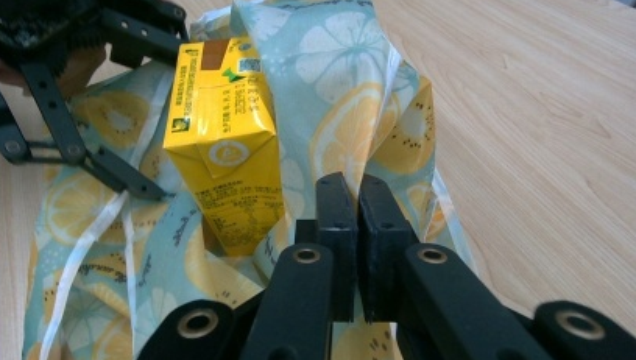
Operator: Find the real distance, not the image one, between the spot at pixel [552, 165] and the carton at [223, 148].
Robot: 231 mm
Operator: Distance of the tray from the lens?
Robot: This photo doesn't show any tray.
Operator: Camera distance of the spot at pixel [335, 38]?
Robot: 131 mm
